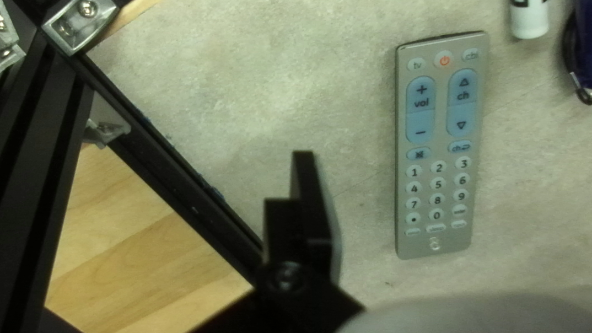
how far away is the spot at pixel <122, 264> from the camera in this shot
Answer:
394 mm
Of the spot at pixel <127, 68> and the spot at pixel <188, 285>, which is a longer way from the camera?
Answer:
the spot at pixel <188, 285>
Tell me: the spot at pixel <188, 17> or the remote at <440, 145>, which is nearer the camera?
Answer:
the spot at pixel <188, 17>
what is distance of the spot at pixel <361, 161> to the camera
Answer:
373 mm
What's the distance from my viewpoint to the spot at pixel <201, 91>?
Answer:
322 mm
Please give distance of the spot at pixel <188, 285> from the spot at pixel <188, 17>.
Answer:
204 mm
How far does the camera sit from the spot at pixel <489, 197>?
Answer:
412 mm
